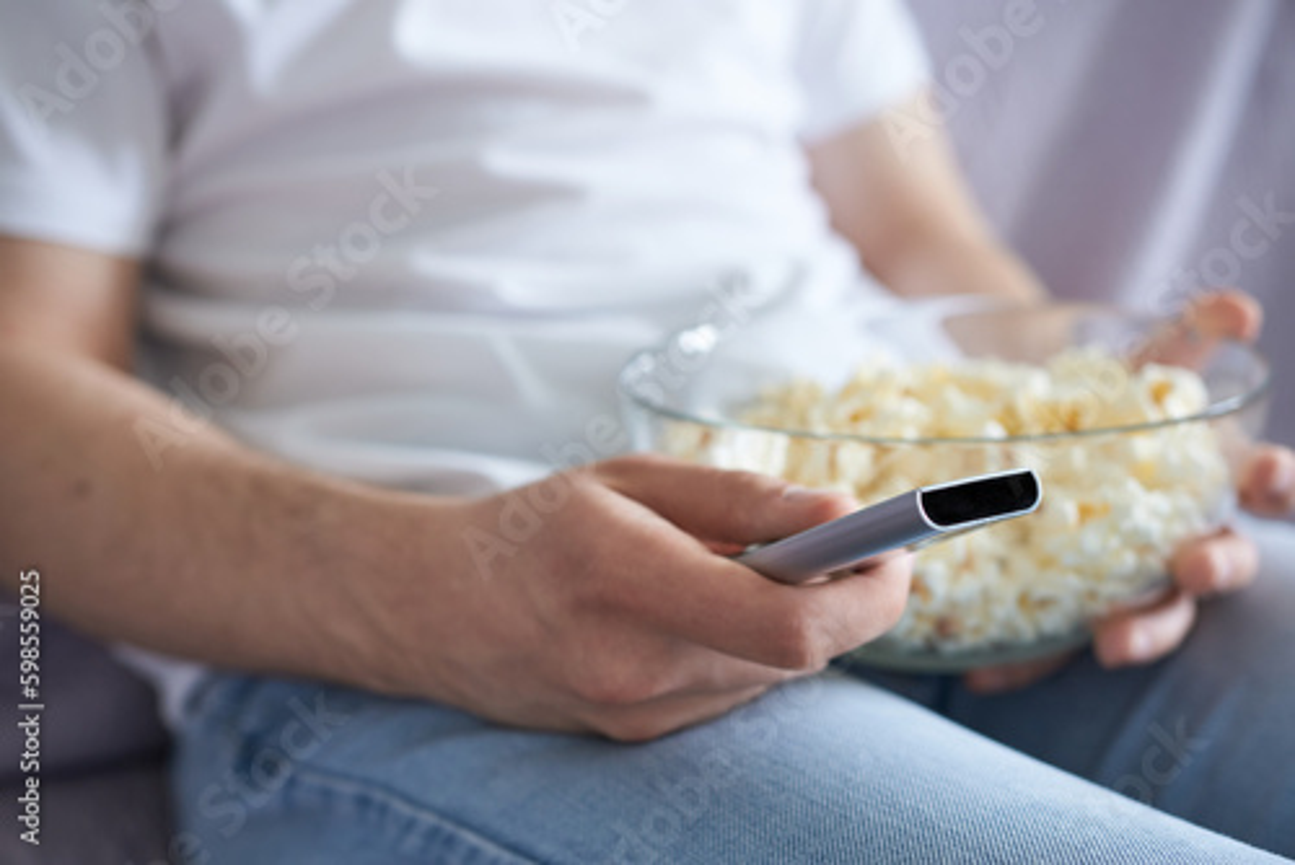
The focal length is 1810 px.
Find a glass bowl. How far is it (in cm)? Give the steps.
Location: (1065, 426)
Edges: (620, 389), (1231, 488)
Size in the image = sqrt((1231 - 620)^2 + (488 - 389)^2) = 619 px
Physical size: about 22.8 cm
Distance = focal length * physical size / size in the image = 1810 * 22.8 / 619 = 66.7 cm
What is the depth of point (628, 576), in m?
0.576
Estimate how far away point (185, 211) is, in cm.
80.0
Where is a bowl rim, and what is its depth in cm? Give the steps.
Location: (959, 441)
Edges: (617, 389), (1270, 384)
Size in the image = sqrt((1270 - 617)^2 + (389 - 384)^2) = 653 px
Physical size: about 23.7 cm
Distance = focal length * physical size / size in the image = 1810 * 23.7 / 653 = 65.7 cm
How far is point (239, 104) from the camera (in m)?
0.758
